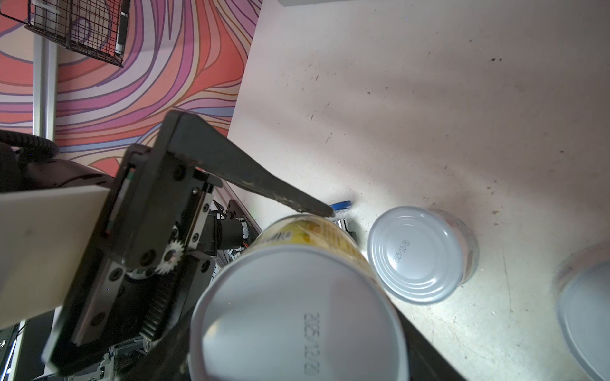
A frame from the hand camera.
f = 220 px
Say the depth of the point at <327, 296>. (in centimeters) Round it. Roughly 7 cm from the viewpoint.
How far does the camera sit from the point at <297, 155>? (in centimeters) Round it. 39 cm.
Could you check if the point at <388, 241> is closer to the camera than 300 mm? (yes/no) yes
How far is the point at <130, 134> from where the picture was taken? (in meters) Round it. I'd say 0.54 m.
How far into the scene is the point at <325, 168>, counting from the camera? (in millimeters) It's about 342 mm away.
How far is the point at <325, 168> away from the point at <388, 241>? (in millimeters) ~166 mm
